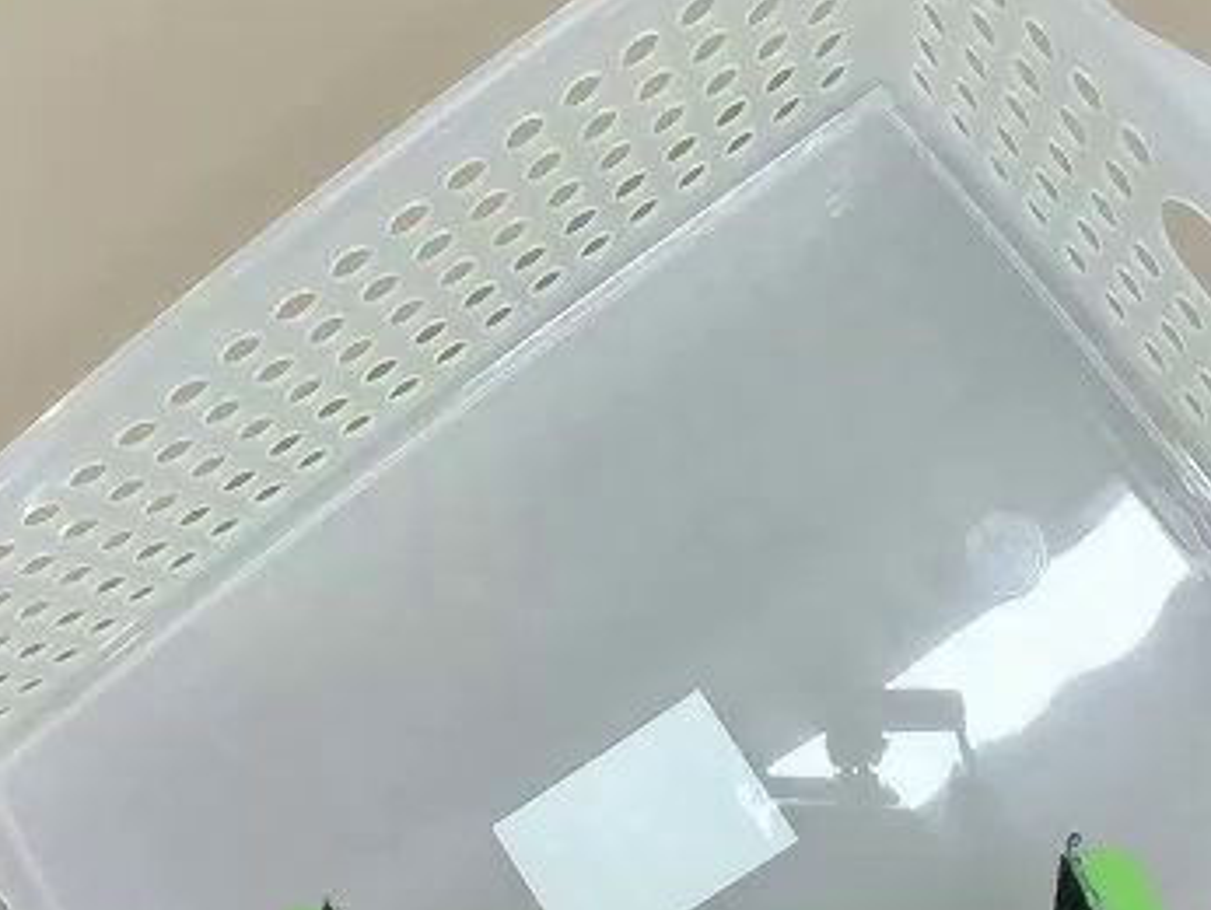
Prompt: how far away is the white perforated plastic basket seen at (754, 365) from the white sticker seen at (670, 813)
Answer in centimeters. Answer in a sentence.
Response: That's roughly 9.0 centimetres.

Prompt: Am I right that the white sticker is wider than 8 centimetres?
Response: Nope.

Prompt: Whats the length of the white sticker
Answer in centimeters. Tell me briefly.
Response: Somewhere around 5.0 centimetres.

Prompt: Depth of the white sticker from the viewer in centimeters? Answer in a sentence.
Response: It's roughly 24.1 centimetres from the lens.

